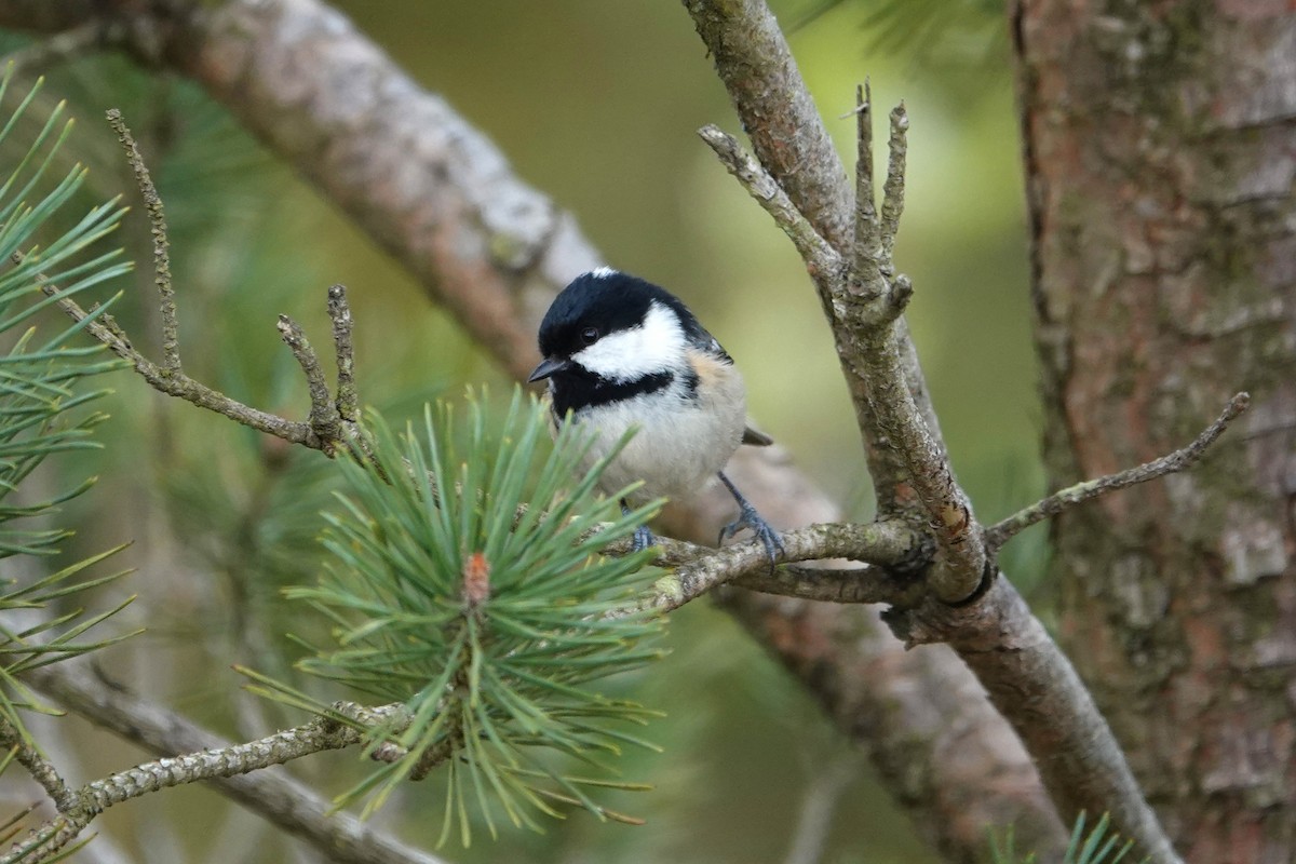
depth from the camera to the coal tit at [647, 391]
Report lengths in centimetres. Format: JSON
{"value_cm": 49.2}

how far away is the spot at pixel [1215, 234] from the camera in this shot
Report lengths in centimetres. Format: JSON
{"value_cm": 42.7}

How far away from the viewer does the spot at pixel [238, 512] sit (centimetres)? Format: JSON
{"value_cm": 50.7}

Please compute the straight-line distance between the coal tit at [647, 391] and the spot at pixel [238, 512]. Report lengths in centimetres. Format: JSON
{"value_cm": 11.5}

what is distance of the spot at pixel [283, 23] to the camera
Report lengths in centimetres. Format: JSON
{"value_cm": 56.5}

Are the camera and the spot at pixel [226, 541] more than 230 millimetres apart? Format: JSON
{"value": true}

